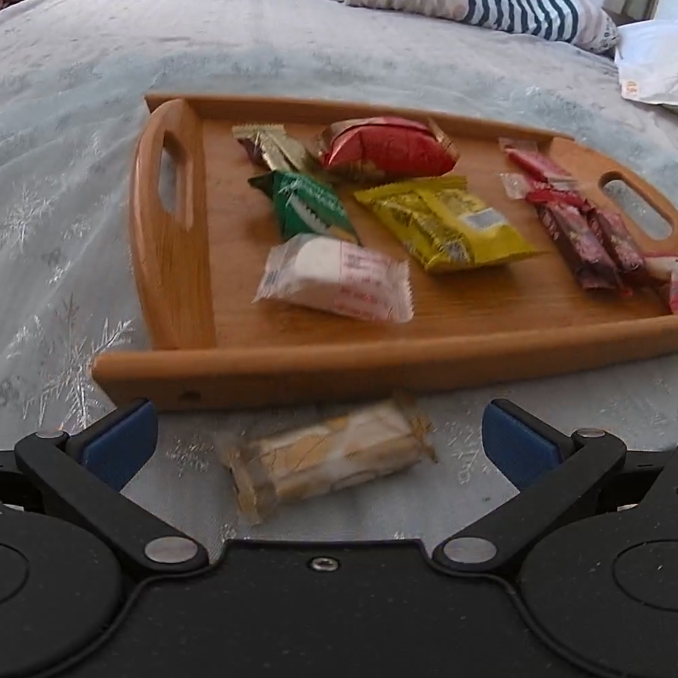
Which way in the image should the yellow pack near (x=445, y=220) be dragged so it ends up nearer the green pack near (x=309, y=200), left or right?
left
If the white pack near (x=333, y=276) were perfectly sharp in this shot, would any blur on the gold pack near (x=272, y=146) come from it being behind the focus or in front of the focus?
behind the focus
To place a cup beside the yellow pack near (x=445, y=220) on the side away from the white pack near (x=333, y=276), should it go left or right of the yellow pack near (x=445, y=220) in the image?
right
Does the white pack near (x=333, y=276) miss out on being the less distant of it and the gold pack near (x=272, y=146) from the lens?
no
